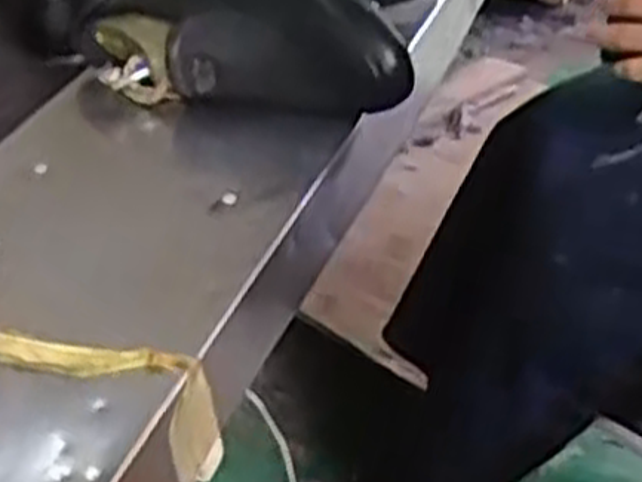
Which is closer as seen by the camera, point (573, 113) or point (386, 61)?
point (386, 61)

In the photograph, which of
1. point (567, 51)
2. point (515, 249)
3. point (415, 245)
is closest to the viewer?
point (515, 249)

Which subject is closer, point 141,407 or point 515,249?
point 141,407

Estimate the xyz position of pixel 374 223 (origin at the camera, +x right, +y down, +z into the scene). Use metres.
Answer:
(0.073, -0.025, 1.579)

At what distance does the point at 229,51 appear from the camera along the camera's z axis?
0.733 meters

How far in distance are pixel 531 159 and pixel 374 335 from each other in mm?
502

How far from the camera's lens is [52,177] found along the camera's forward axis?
69.3cm

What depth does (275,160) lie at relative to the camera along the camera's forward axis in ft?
2.282

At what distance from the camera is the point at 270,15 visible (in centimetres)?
71.7

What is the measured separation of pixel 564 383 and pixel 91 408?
0.577 metres

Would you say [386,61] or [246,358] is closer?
[386,61]

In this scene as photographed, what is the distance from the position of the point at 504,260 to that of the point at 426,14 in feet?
0.734

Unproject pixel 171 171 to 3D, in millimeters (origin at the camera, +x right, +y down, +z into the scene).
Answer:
(-95, -44, 714)

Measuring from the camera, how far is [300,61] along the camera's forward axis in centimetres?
70.9

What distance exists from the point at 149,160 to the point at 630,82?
1.227 feet

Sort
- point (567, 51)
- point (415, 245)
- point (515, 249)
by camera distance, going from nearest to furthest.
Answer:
point (515, 249) → point (415, 245) → point (567, 51)

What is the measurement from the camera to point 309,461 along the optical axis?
133.9 centimetres

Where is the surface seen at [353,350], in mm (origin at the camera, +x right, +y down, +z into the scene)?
(38, 130, 1359)

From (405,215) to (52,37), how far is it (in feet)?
2.571

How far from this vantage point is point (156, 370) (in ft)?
1.758

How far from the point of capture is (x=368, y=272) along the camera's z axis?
1500 mm

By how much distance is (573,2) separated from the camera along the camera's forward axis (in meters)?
2.292

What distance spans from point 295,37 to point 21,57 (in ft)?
0.955
